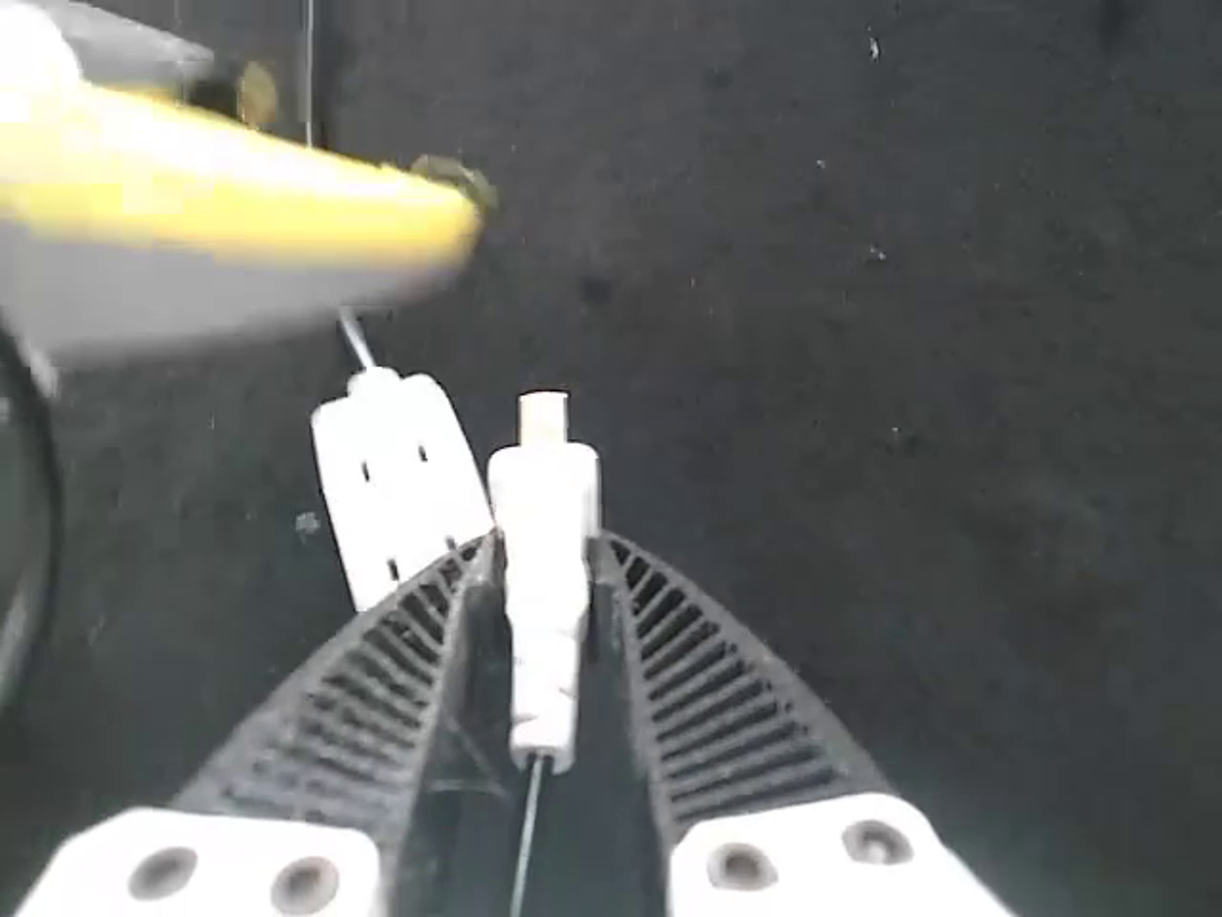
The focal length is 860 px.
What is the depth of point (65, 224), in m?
0.087
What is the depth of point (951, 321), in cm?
20.3
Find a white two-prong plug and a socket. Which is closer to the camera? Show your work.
White two-prong plug: pixel (545, 575), depth ≈ 11.8 cm
Socket: pixel (398, 480), depth ≈ 17.6 cm
Comparison: 11.8 < 17.6
Closer to the camera: white two-prong plug
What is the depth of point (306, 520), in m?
0.191
